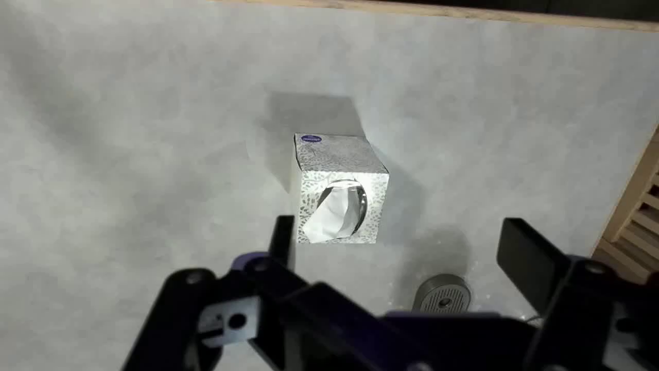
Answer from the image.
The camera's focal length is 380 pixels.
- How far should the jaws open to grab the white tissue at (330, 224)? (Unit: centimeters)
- Roughly 8.0 centimeters.
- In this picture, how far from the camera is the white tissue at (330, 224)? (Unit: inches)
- It's about 18.3 inches away.
